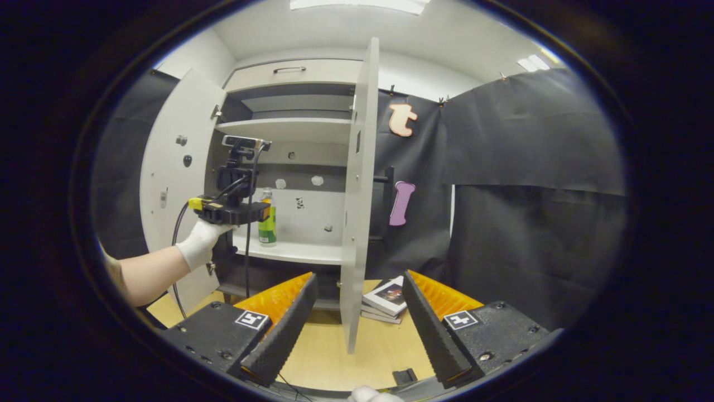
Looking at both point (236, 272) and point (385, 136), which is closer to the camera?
point (236, 272)

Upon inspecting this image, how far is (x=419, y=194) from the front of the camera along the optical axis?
104.2 centimetres

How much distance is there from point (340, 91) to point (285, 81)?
0.200 m

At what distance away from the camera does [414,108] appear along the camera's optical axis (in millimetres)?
993

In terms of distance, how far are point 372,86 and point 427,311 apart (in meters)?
0.302

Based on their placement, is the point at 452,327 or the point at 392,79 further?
the point at 392,79

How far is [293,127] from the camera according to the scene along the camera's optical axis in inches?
19.98

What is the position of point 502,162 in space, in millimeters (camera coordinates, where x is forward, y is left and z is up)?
(587, -662, 220)

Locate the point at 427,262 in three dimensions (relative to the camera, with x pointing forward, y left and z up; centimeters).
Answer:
(107.9, -47.4, -43.5)

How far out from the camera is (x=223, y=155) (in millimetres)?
503

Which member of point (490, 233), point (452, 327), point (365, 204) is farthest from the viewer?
point (490, 233)

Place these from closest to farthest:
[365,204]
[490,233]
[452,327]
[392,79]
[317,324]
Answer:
[452,327]
[365,204]
[317,324]
[490,233]
[392,79]

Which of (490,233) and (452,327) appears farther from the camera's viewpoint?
(490,233)

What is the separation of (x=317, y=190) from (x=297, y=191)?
0.283 feet

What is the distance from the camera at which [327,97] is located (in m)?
0.563

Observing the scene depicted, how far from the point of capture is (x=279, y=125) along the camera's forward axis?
478 millimetres

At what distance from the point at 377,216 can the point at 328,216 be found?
0.323 meters

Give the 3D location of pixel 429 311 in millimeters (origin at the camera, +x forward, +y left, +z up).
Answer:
(82, -43, -71)

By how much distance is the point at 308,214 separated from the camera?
29.26 inches

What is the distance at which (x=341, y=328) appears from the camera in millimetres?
506

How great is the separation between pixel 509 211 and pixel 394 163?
698 mm

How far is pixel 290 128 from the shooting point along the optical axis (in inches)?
20.43

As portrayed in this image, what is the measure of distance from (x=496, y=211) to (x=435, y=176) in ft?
1.585
